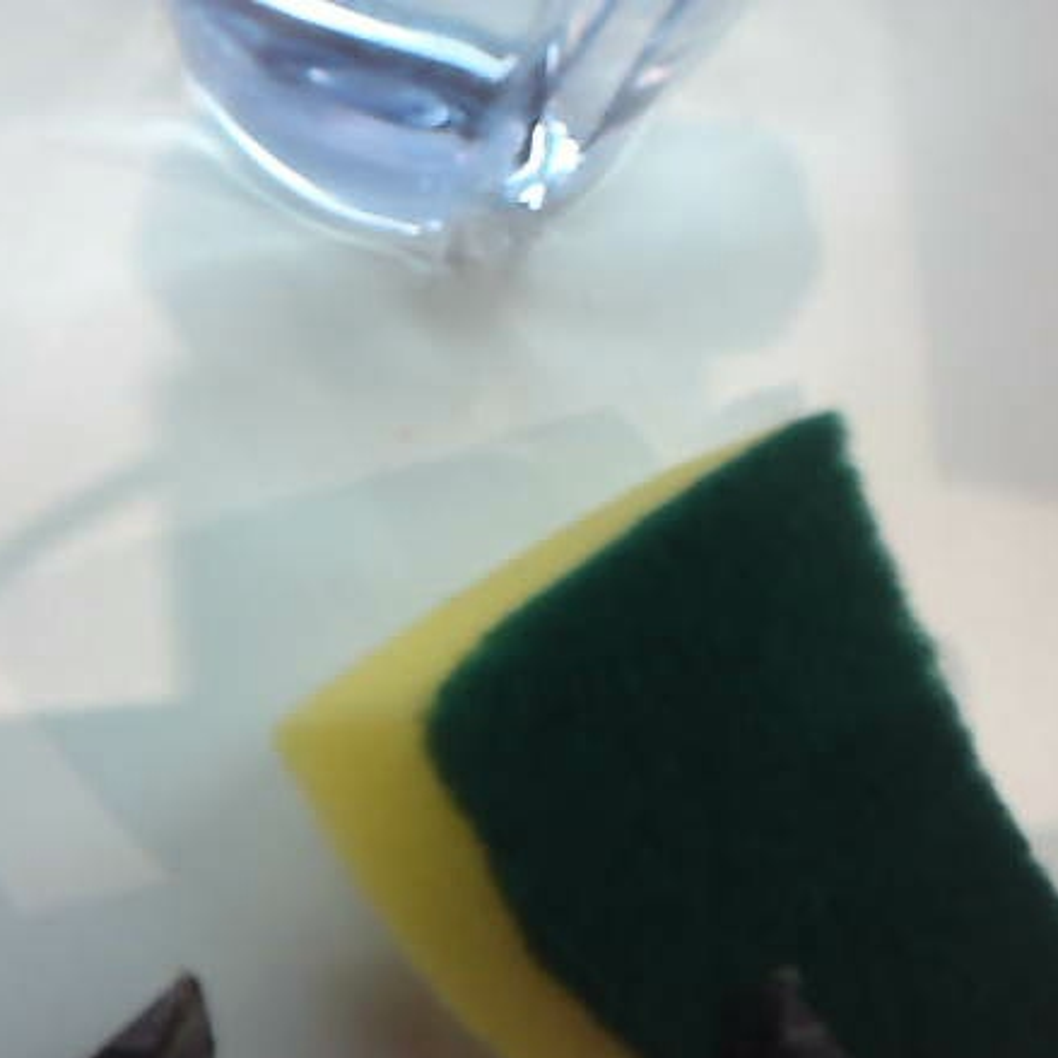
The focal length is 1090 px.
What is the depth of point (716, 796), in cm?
13.5
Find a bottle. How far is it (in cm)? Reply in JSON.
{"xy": [430, 126], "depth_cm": 12.3}
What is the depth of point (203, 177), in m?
0.132
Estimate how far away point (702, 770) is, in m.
0.134
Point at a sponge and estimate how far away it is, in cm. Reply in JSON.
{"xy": [666, 770], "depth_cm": 13.2}
